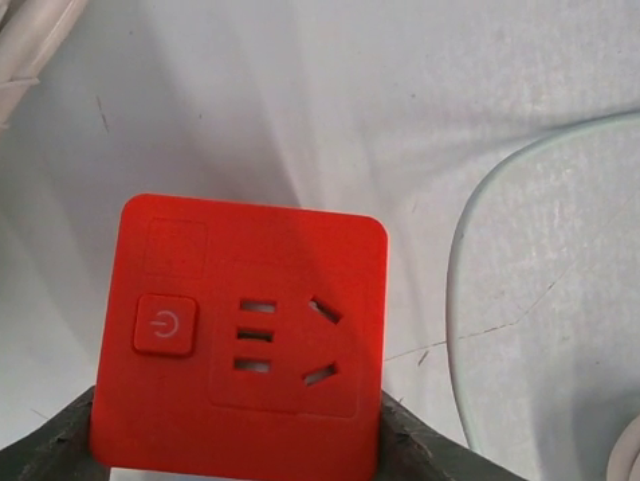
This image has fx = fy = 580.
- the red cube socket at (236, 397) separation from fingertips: 3.2 cm
